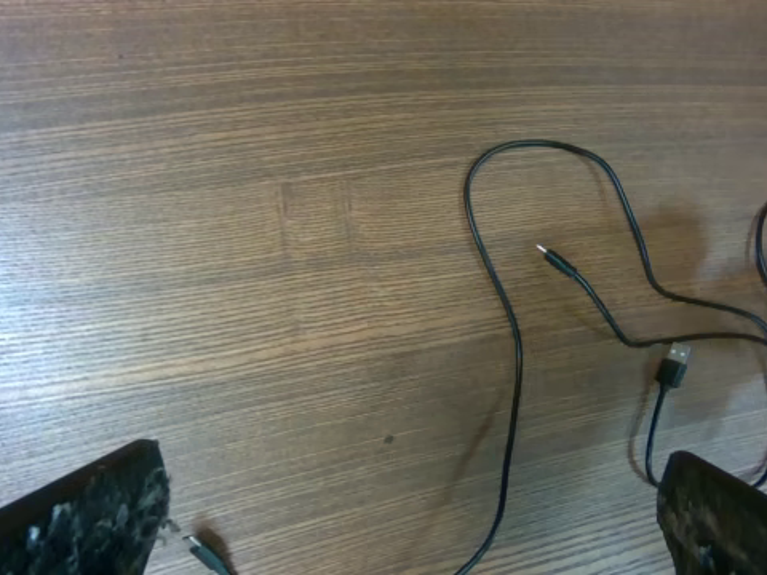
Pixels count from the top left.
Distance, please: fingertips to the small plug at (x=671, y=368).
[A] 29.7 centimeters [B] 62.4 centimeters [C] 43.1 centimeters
A
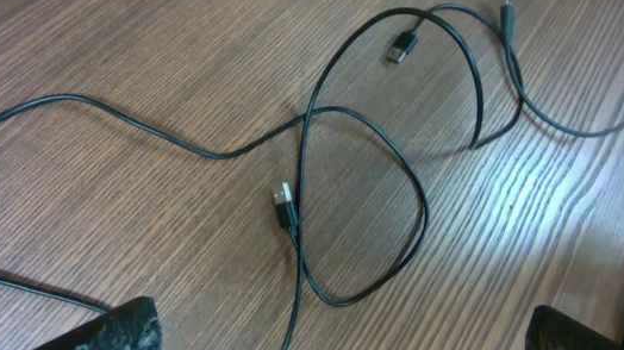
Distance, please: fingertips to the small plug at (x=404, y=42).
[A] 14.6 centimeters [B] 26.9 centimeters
B
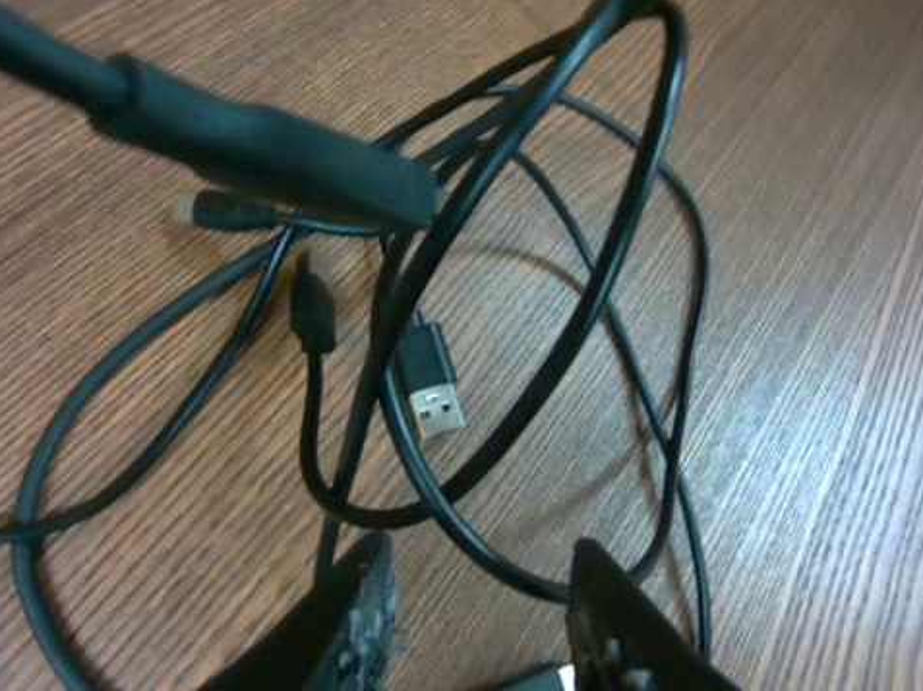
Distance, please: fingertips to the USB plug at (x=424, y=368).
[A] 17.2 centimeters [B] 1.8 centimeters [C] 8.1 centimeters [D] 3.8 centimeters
C
